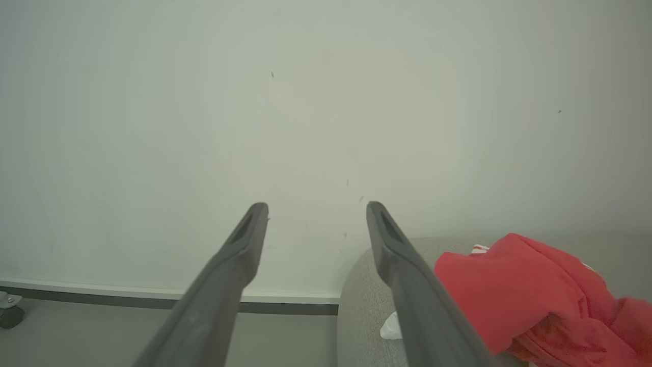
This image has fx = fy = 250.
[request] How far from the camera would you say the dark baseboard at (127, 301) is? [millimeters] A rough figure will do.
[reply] 670
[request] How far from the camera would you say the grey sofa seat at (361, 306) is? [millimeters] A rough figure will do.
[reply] 352
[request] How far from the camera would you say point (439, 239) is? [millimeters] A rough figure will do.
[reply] 438
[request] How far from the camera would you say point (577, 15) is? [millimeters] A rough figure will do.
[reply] 384
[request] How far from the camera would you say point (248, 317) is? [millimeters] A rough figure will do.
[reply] 667
